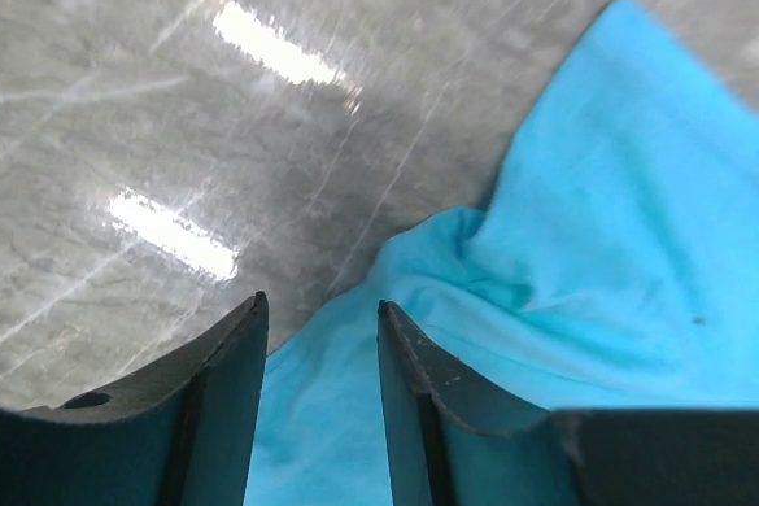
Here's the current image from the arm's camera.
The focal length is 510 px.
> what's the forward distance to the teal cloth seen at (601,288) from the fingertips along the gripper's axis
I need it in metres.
Approx. 0.04 m
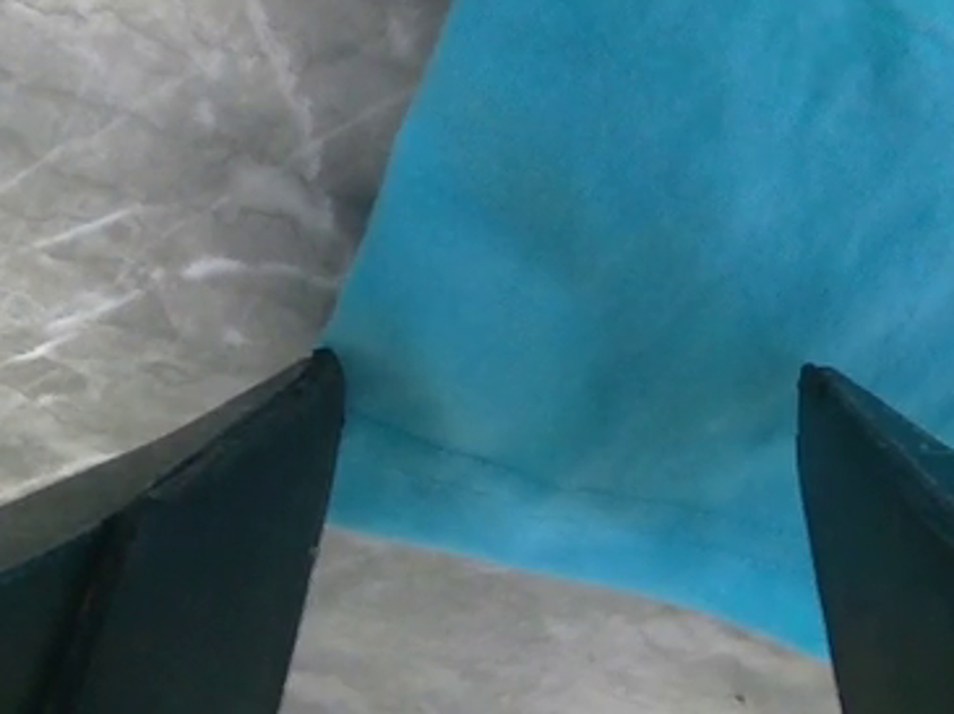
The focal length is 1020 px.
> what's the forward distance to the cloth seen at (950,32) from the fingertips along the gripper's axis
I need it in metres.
Approx. 0.02 m
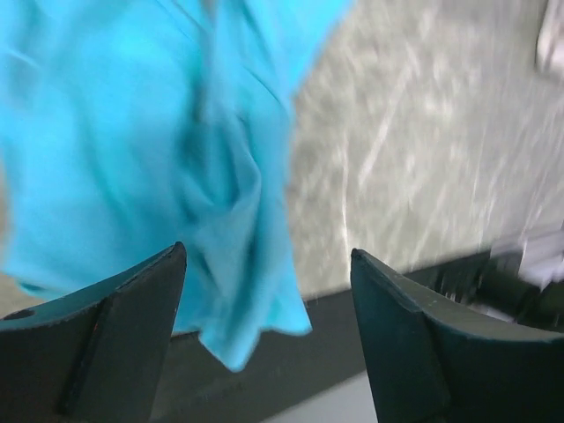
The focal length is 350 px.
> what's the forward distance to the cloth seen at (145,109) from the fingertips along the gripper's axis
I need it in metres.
Approx. 0.09 m
